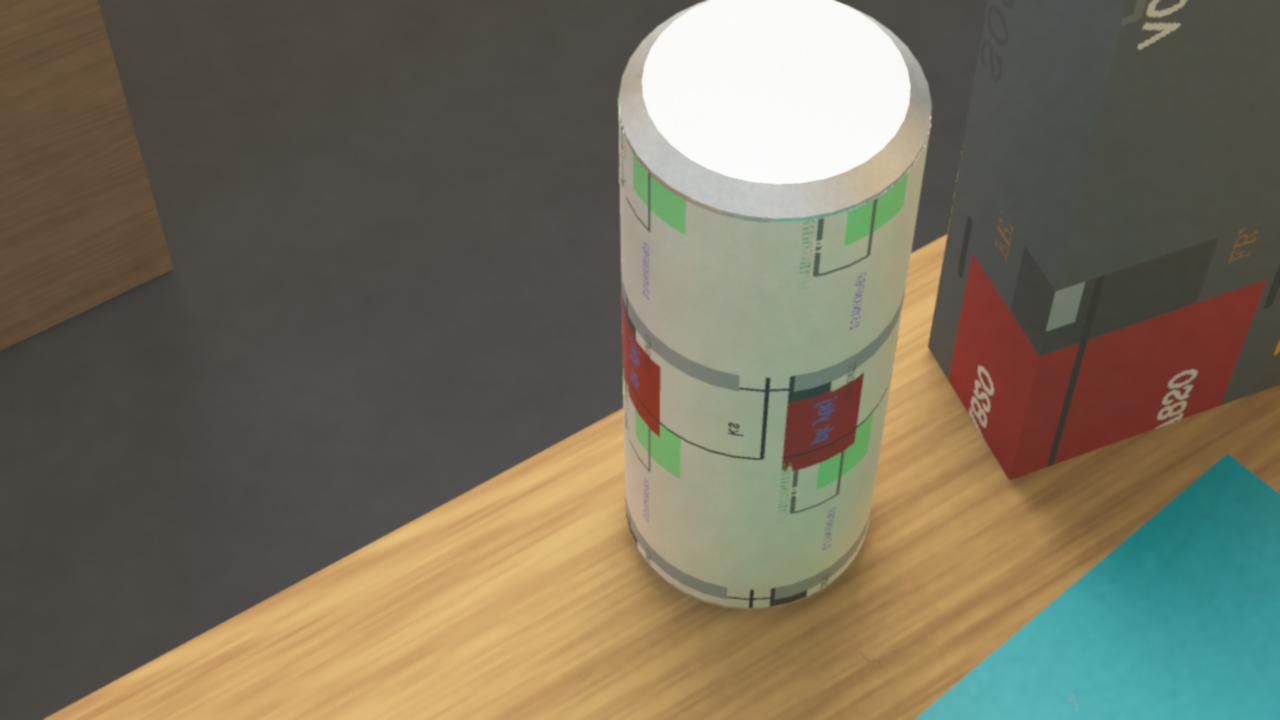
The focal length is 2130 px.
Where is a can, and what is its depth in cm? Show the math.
Pixel: (762, 288)
Edges: (622, 305), (902, 305)
Size in the image = 902 - 622 = 280 px
Real size ≈ 5.1 cm
Depth = focal length * real size / size in the image = 2130 * 5.1 / 280 = 38.8 cm
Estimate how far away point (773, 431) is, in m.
0.393
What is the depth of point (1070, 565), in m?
0.457
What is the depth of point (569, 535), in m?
0.462
